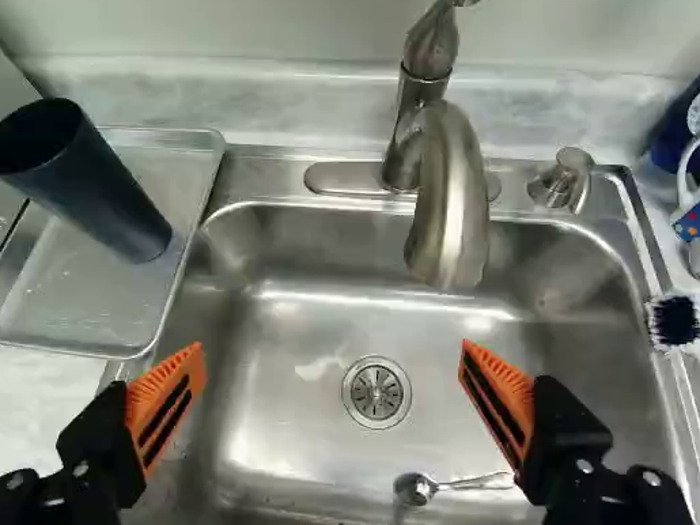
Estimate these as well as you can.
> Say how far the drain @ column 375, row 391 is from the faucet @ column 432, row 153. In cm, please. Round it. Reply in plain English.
Straight-line distance, the drain @ column 375, row 391 to the faucet @ column 432, row 153: 43 cm.
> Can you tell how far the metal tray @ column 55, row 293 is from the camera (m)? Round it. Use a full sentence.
The metal tray @ column 55, row 293 is at a depth of 0.39 m.
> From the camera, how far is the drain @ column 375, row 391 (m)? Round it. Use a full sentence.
Along the camera's viewing axis, the drain @ column 375, row 391 is 0.54 m out.
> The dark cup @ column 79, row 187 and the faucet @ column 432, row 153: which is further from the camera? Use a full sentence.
Given the dark cup @ column 79, row 187 and the faucet @ column 432, row 153, the farther one from the lens is the dark cup.
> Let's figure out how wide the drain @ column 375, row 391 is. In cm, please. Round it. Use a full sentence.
The breadth of the drain @ column 375, row 391 is about 11 cm.
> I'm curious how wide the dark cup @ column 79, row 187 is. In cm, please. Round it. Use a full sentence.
From the image, the width of the dark cup @ column 79, row 187 is estimated at 8 cm.
